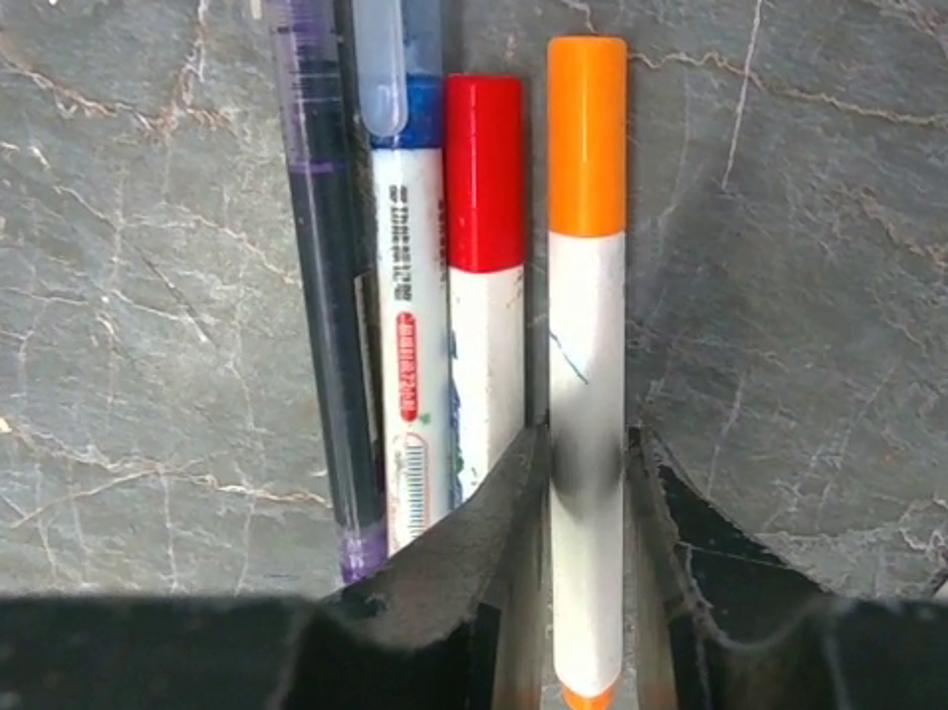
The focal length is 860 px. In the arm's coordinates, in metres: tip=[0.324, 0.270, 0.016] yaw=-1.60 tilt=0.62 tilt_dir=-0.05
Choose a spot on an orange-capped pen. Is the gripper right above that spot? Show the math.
Orange-capped pen: pixel (586, 367)
Spot straight below the gripper: (589, 444)
Error right in the picture ≈ 0.000 m
Error up in the picture ≈ 0.016 m
Picture right, in the arm's axes = (cos(yaw), sin(yaw)) = (cos(-1.60), sin(-1.60)) = (-0.029, -1.000)
Picture up, in the arm's axes = (-sin(yaw), cos(yaw)) = (1.000, -0.029)
Move = error right × picture right + error up × picture up = 0.000 × (-0.029, -1.000) + 0.016 × (1.000, -0.029) = (0.016, 0.000) m
Goal = tip + move = (0.324, 0.270) + (0.016, 0.000) = (0.340, 0.270) m
Length of the move = √(0.016² + 0.000²) = 0.016 m
Lined up (within 0.02 m)? 0.016 < 0.02, so yes
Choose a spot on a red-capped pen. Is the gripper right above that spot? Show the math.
Red-capped pen: pixel (484, 264)
Spot straight below the gripper: (589, 444)
Error right in the picture ≈ -0.016 m
Error up in the picture ≈ 0.033 m
Picture right, in the arm's axes = (cos(yaw), sin(yaw)) = (cos(-1.60), sin(-1.60)) = (-0.029, -1.000)
Picture up, in the arm's axes = (-sin(yaw), cos(yaw)) = (1.000, -0.029)
Move = error right × picture right + error up × picture up = -0.016 × (-0.029, -1.000) + 0.033 × (1.000, -0.029) = (0.033, 0.015) m
Goal = tip + move = (0.324, 0.270) + (0.033, 0.015) = (0.357, 0.285) m
Length of the move = √(0.033² + 0.015²) = 0.036 m
Lined up (within 0.02 m)? 0.036 ≥ 0.02, so no
